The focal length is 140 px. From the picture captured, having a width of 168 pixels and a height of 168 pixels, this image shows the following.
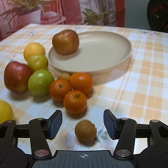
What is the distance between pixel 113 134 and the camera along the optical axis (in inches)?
3.79

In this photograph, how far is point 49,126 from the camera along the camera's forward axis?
0.317 feet

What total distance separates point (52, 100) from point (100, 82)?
0.313 feet

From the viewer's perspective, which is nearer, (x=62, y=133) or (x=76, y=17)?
(x=62, y=133)

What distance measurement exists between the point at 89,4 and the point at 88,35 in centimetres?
59.0

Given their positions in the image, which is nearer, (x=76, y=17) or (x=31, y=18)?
(x=31, y=18)

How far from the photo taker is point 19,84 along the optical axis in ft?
0.779

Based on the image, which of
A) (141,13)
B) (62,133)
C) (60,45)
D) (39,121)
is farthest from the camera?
(141,13)

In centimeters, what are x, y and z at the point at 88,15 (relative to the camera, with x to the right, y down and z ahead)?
(2.8, -47.0, 86.5)

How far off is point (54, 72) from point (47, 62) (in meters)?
0.028

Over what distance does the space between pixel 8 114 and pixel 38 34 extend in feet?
1.388

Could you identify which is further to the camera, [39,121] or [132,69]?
[132,69]

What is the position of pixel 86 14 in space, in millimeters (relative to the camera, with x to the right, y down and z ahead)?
(20, -470, 862)

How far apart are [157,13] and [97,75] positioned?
1280 mm

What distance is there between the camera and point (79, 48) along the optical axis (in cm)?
35.7

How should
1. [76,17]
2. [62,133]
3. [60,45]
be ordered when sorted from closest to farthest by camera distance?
[62,133], [60,45], [76,17]

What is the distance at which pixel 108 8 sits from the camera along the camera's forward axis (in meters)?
0.899

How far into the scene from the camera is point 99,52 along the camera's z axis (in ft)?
1.091

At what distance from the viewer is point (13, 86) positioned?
0.237 m

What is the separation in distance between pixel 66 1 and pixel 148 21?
997 mm

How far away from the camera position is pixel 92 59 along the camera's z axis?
314 mm

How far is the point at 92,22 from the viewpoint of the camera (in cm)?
91.8

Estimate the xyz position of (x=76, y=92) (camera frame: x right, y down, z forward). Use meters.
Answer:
(-0.011, 0.013, 0.207)
